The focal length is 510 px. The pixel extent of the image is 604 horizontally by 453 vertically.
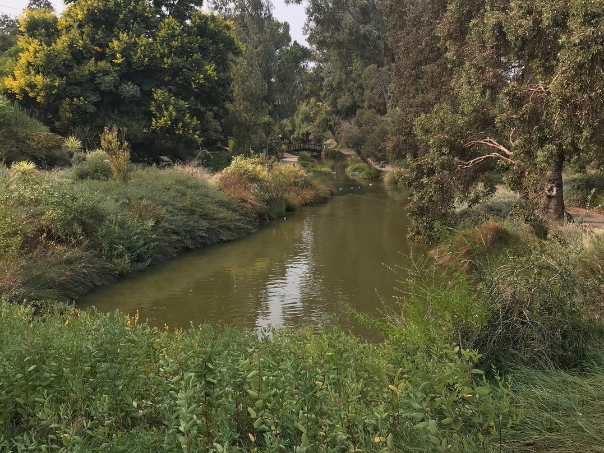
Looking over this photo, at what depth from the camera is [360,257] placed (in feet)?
42.8

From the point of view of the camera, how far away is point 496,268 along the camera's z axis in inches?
240

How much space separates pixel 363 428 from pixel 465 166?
32.6 feet

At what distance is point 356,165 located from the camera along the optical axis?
3915 cm

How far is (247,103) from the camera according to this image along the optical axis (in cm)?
3078

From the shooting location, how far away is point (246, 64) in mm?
34659

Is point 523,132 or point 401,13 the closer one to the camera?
point 523,132

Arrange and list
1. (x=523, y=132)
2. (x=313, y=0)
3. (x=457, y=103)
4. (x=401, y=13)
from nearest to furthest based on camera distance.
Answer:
(x=523, y=132) < (x=457, y=103) < (x=401, y=13) < (x=313, y=0)

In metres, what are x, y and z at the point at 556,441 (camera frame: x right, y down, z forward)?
(1.51, 1.27, 3.01)

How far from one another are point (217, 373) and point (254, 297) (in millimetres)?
6970

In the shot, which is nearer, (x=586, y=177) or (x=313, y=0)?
(x=586, y=177)

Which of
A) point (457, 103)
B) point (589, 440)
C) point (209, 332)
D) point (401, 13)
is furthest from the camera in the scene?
point (401, 13)

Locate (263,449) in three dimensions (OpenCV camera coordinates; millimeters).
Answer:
(-219, 1282, 2924)

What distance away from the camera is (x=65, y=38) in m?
21.2

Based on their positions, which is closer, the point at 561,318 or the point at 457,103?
the point at 561,318

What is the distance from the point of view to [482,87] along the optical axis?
11.3m

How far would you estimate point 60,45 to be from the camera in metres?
21.0

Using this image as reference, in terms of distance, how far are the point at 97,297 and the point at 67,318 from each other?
15.7 feet

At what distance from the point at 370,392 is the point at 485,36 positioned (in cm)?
1000

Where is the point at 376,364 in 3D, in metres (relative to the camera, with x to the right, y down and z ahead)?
(0.51, 0.94, 3.48)

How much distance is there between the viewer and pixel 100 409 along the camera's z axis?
2704 millimetres

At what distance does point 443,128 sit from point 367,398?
9.77m

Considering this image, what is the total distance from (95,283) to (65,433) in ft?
27.4
